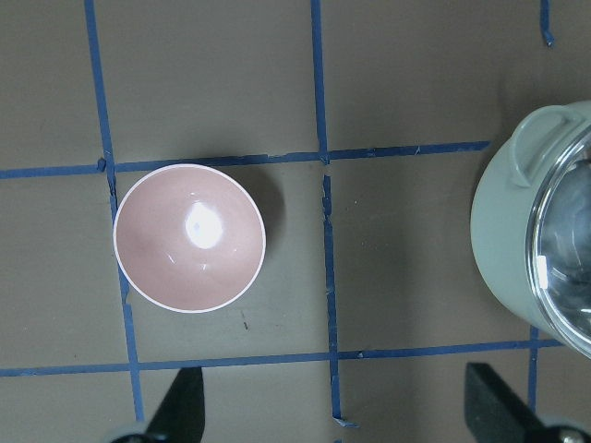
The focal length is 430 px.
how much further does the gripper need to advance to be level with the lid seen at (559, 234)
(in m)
0.29
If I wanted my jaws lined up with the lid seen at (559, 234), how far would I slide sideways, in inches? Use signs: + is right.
+10
